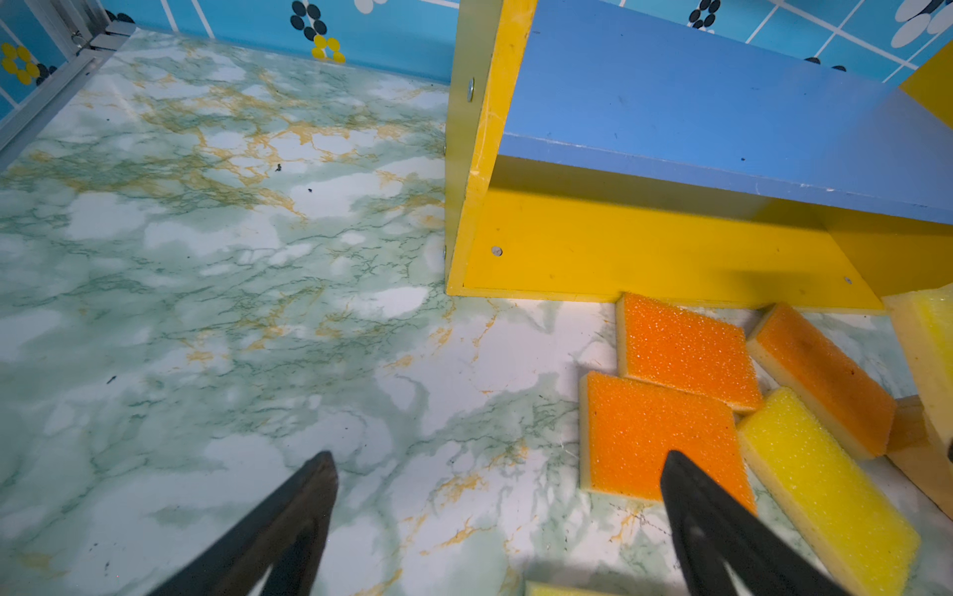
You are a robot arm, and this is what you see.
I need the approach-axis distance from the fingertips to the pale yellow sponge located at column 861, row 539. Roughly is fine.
0.07 metres
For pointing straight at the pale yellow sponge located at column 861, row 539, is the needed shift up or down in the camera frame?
Down
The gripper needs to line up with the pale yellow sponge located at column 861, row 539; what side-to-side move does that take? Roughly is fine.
0.25 metres to the right
